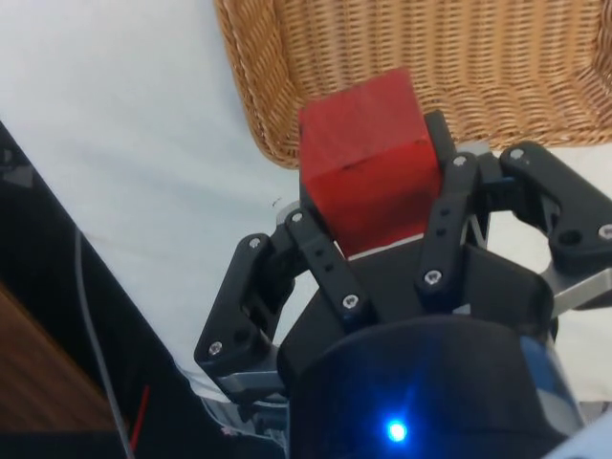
### how far is the spot at pixel column 432, row 74 from the red cube near column 368, row 173 in real life
The 3D distance between the red cube near column 368, row 173 and the spot at pixel column 432, row 74 comes to 13.1 in.

### Which is at a greater distance from the camera, the spot at pixel column 517, row 57 or the red cube near column 368, row 173?
Comparing the red cube near column 368, row 173 and the spot at pixel column 517, row 57, the more distant object is the spot at pixel column 517, row 57.

### Looking at this photo, what's the depth of the spot at pixel column 432, row 74?
From the lens, the spot at pixel column 432, row 74 is about 18.7 in away.

### the depth at the spot at pixel column 367, row 316?
The camera's distance to the spot at pixel column 367, row 316 comes out to 5.4 in.

### Where along the depth axis is the spot at pixel column 340, row 210, counting from the camera?
From where the picture was taken, the spot at pixel column 340, row 210 is about 7.3 in away.

### What is the depth value of the spot at pixel column 61, row 92?
Along the camera's viewing axis, the spot at pixel column 61, row 92 is 20.7 in out.

